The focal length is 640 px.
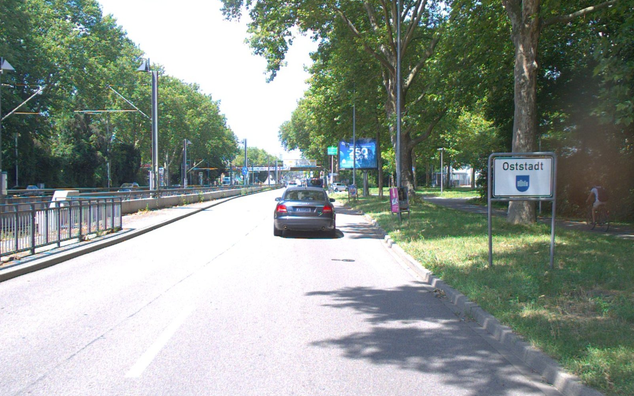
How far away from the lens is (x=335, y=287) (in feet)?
32.6

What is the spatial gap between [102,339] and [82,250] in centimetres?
809

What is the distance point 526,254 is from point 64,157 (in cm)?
7357

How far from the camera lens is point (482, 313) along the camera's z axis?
750 centimetres

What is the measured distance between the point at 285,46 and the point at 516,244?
20.3m

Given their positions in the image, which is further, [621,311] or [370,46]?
[370,46]

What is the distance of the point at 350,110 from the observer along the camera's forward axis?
5044cm

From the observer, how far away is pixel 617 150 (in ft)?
89.0

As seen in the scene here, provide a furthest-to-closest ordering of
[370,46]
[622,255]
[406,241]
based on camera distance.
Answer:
[370,46]
[406,241]
[622,255]

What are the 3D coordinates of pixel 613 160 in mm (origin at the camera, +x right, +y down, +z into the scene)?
(14375, -1746, 30950)

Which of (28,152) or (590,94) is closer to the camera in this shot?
(590,94)

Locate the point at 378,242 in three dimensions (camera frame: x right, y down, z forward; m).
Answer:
(1.73, 1.18, 18.07)

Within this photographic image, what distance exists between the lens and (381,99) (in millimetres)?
48258

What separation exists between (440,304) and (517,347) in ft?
8.00

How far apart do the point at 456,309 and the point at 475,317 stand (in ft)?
1.75

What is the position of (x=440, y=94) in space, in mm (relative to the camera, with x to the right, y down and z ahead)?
(6606, -5299, 34229)

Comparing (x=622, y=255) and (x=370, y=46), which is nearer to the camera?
(x=622, y=255)

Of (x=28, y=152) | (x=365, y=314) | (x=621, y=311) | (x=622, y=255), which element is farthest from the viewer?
(x=28, y=152)

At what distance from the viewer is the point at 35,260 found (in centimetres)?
1199

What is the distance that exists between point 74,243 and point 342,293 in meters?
8.61

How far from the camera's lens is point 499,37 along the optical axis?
21.8 m

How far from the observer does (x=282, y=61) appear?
31818 mm

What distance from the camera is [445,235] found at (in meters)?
16.8
